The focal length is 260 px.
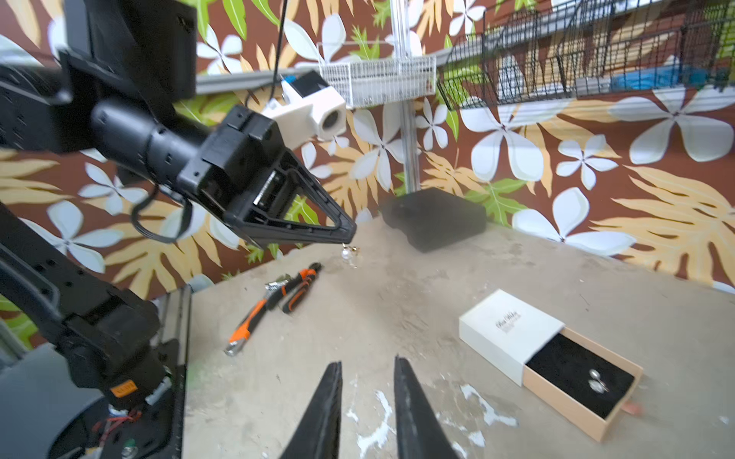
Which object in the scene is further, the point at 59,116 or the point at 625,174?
the point at 625,174

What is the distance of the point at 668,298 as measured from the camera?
14.89 inches

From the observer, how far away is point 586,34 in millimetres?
425

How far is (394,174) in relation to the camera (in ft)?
2.94

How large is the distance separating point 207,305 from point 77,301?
26.7 centimetres

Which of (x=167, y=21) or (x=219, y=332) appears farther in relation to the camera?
(x=219, y=332)

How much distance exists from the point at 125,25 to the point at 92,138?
85 millimetres

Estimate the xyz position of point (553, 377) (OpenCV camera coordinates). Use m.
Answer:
(0.208, 0.154, 0.286)

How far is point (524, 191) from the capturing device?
61.6cm

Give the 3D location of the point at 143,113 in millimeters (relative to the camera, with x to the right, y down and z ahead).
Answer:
(-162, -78, 187)

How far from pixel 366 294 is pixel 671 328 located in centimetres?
42.8

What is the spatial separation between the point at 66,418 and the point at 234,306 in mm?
245

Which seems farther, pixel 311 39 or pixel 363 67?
pixel 311 39

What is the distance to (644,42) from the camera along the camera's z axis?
383 millimetres

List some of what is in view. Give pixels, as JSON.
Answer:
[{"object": "single earring", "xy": [349, 252]}]

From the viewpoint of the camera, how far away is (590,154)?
0.49 meters

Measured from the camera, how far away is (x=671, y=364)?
297mm

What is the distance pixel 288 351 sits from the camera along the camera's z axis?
0.41 meters
